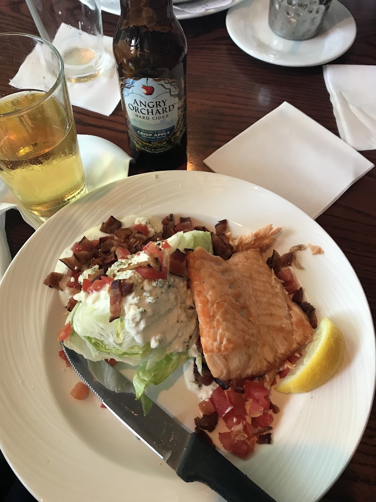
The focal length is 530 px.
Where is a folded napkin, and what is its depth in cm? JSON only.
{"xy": [292, 159], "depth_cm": 58.1}
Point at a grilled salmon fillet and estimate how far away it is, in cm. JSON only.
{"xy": [243, 314], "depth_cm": 44.2}
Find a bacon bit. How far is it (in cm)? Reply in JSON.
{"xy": [118, 296], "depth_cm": 41.0}
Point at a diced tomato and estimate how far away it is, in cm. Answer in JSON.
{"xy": [220, 401], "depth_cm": 42.7}
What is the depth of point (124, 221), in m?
0.50
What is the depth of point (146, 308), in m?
0.41
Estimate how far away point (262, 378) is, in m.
0.44
